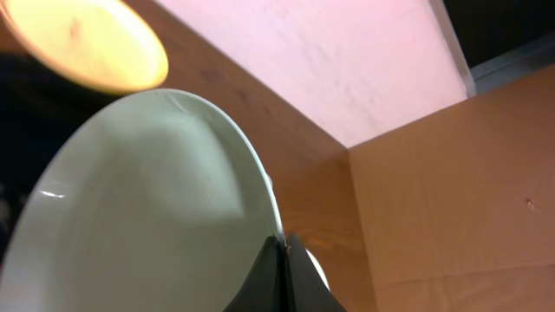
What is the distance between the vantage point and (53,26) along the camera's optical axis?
0.336m

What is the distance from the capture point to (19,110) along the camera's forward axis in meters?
0.280

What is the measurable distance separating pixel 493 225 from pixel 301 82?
536 mm

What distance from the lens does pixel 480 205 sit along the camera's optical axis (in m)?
0.633

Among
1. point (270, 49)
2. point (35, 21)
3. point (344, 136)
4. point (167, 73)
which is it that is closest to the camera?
point (35, 21)

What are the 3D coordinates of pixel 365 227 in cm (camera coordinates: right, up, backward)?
(25.3, -20.3, -78.4)

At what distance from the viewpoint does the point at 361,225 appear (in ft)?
2.607

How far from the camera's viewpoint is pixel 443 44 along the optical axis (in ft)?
2.060

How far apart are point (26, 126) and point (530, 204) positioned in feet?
2.776

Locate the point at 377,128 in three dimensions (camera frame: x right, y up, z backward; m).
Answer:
(0.314, 0.080, -0.857)

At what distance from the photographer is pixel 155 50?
43.8 centimetres

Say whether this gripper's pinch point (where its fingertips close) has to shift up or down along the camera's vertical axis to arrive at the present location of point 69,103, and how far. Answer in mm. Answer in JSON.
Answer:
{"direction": "up", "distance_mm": 94}

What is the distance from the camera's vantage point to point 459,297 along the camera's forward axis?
0.593m

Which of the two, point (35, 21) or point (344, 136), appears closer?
point (35, 21)

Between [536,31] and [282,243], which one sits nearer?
[282,243]

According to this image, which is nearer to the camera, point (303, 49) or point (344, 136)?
point (303, 49)

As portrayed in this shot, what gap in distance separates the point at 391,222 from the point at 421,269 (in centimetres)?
13.2

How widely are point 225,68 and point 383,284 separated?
0.639 m

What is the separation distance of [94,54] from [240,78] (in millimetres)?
306

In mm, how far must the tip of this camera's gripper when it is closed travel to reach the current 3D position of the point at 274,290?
33

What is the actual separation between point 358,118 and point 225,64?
1.376 feet

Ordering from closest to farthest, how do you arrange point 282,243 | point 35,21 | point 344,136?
point 282,243, point 35,21, point 344,136

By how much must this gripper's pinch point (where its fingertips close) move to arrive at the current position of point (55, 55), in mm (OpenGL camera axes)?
(-254, 151, -228)

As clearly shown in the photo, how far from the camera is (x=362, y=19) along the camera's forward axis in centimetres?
56.6

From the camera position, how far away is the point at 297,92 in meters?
0.723

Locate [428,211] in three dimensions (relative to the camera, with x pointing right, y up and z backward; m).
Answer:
(0.384, -0.143, -0.698)

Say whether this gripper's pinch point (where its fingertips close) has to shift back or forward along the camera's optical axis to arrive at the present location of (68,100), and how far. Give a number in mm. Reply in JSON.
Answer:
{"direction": "forward", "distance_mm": 225}
